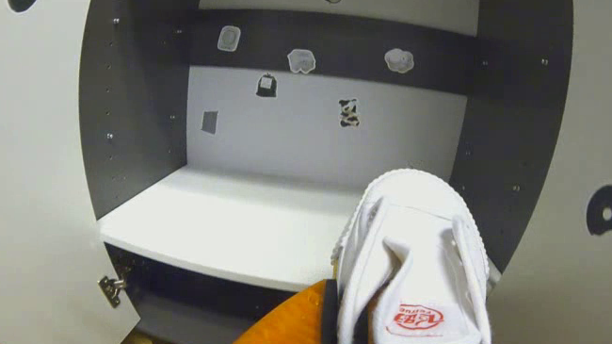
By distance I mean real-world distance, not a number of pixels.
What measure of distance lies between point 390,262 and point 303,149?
41.5cm

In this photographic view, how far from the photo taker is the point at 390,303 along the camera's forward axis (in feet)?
0.339

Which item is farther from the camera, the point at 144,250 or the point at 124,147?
the point at 124,147

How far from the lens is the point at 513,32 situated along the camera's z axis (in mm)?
278

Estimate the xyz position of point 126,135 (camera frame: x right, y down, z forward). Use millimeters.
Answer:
(-248, -50, 356)

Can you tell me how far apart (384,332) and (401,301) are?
0.018 m

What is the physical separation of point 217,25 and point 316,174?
0.358 metres

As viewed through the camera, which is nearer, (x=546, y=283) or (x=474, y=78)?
(x=546, y=283)

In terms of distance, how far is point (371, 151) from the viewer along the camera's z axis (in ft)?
1.670

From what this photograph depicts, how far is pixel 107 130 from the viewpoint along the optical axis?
0.313 meters

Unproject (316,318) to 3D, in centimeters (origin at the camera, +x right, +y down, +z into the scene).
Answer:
(0.3, 6.6, 10.7)

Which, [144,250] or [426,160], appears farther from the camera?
[426,160]

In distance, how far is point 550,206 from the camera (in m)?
0.193

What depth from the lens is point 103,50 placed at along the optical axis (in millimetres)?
260

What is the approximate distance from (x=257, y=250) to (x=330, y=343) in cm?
25.1

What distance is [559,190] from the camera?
0.599 ft

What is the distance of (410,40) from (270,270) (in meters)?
0.434

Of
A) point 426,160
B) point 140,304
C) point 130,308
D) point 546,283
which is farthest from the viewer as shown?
point 426,160

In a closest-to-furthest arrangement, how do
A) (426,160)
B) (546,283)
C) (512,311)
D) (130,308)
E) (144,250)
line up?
(546,283)
(512,311)
(144,250)
(130,308)
(426,160)

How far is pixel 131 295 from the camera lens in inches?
14.14

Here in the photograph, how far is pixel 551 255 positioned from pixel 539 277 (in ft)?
0.090

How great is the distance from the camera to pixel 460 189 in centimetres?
44.5

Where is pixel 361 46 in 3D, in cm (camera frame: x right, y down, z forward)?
(8.7, -23.1, 44.6)
